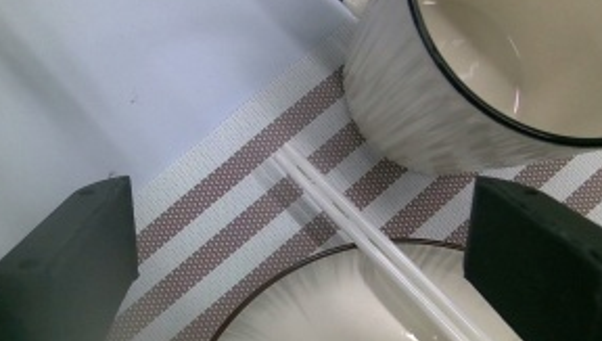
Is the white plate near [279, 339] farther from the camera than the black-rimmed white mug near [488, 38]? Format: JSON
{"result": false}
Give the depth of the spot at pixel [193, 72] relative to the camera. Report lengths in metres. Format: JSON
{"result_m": 0.21}
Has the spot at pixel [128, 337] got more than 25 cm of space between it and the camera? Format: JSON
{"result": false}
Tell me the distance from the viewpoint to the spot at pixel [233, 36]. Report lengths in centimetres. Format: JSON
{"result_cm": 21}
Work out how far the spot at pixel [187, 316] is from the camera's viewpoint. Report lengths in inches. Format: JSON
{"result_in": 8}
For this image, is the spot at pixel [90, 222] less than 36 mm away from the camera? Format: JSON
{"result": false}
